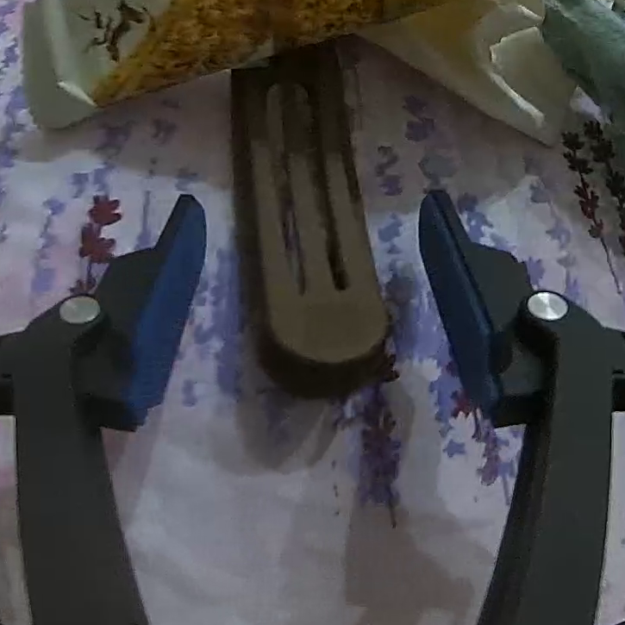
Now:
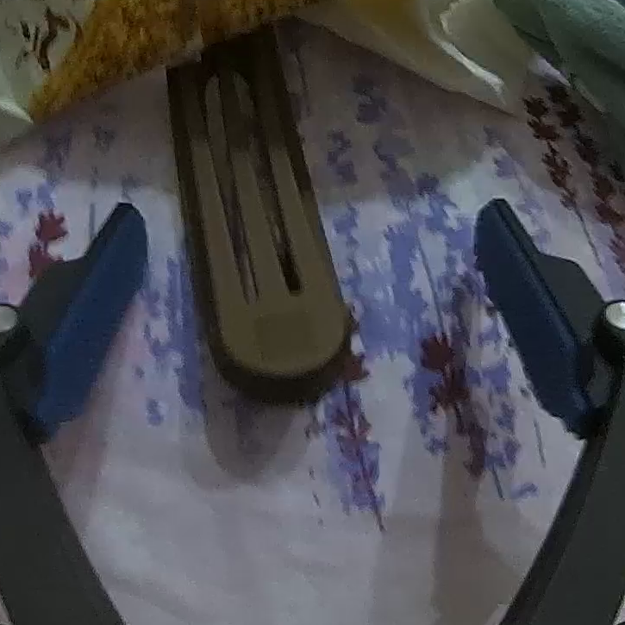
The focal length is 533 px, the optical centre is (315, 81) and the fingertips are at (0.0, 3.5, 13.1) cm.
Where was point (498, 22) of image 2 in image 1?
[546, 59]
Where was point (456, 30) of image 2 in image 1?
[504, 63]
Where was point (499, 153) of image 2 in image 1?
[535, 181]
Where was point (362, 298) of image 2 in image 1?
[399, 302]
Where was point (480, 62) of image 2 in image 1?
[524, 95]
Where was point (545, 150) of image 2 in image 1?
[577, 182]
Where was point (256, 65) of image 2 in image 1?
[318, 77]
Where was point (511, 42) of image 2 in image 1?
[556, 78]
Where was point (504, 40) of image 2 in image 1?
[549, 76]
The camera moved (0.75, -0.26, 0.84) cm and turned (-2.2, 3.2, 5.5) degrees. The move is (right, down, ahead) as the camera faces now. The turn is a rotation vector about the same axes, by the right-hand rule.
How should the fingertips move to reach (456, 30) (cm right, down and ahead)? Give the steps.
In image 1: (504, 63)
Lens distortion: too large to triangulate
Estimated depth ≈ 14.1 cm
Right of the camera = (x - centre x) · depth / focal length = (456 - 315) · 14.1 / 533 = 3.7 cm
Down from the camera = (y - centre y) · depth / focal length = (30 - 81) · 14.1 / 533 = -1.3 cm
Offset = (right, down, depth) - fingertips = (3.7, -1.3, 14.1) - (0.0, 3.5, 13.1) = (3.7, -4.8, 1.0) cm
Is that point where the fingertips would close? no
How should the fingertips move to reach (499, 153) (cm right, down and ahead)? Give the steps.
In image 1: (535, 181)
Lens distortion: large, but it has little effect on this depth
Corrected for the turn = (535, 181) rotated by (2.2, -3.2, -5.5) degrees = (507, 139)
Parallax in y = 139 - 153 = -14 px
Pixels from centre = 139 - 81 = 58 px
Depth = (focal length · move down - pixels from centre · move ahead) / parallax = (533 · (-0.26) - 58 · 0.84) / (-14) = (-138.58 - 48.72) / (-14) = -187.3 / (-14) = 13.4 cm
Right of the camera ≈ 4.9 cm
Down from the camera ≈ 1.9 cm
Offset = (right, down, depth) - fingertips = (4.9, 1.9, 13.4) - (0.0, 3.5, 13.1) = (4.9, -1.6, 0.3) cm
Is that point where the fingertips would close? maybe
